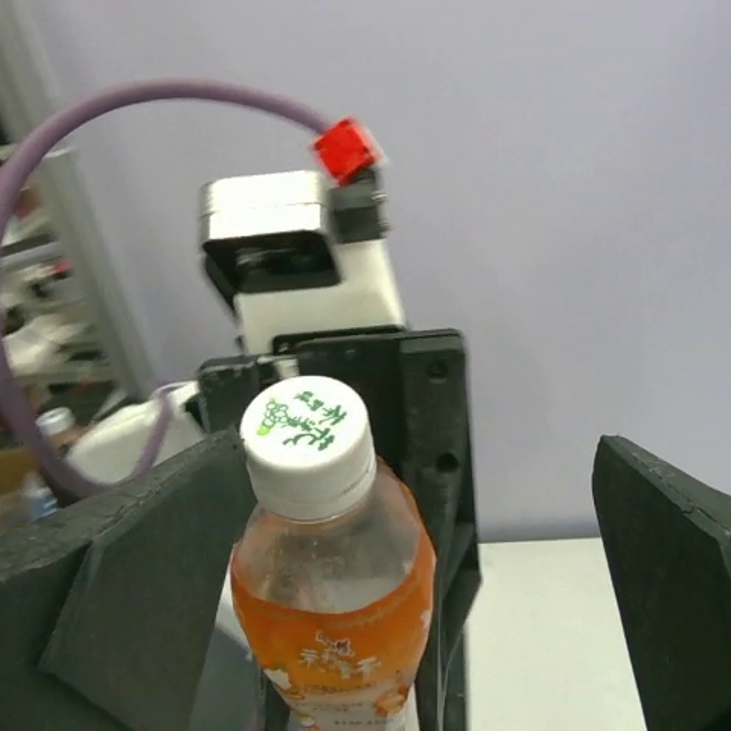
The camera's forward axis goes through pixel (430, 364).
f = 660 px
<question>Report the vector from the camera to the orange bottle as three numbers in centimeters, with axes x right, y down, z forward.</question>
<answer>(-2.4, 4.8, 16.6)</answer>
